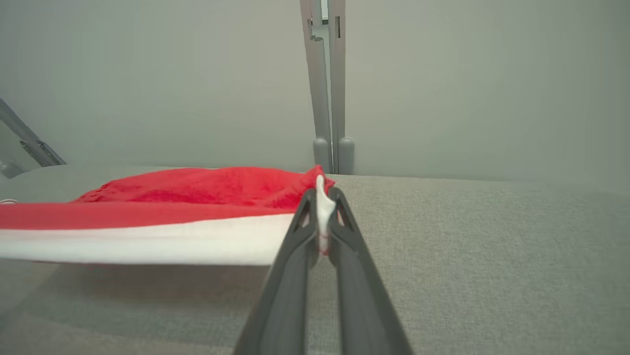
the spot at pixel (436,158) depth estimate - 0.611 meters.
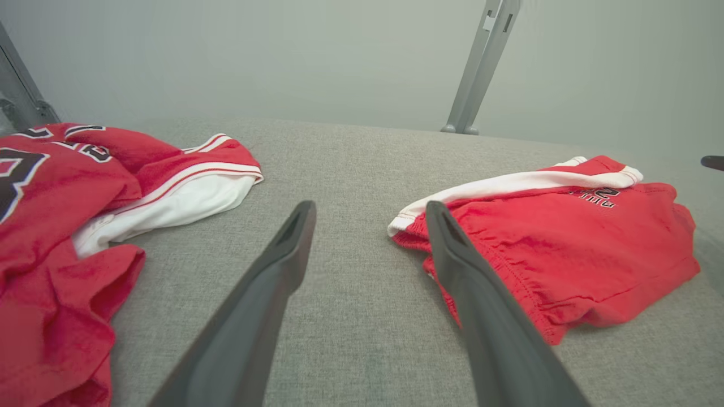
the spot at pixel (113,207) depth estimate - 0.206 meters.
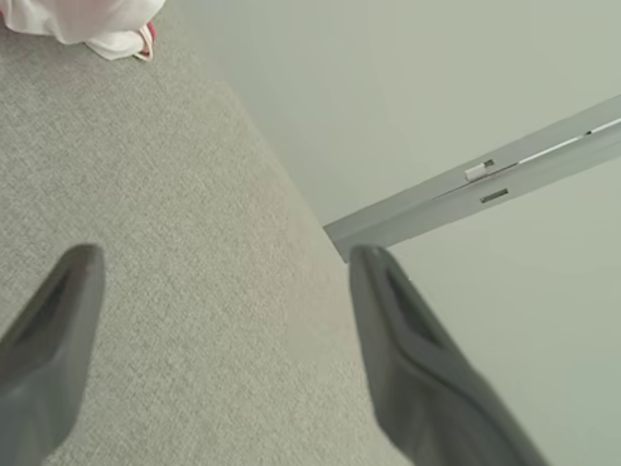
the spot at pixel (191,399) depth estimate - 0.267 meters.
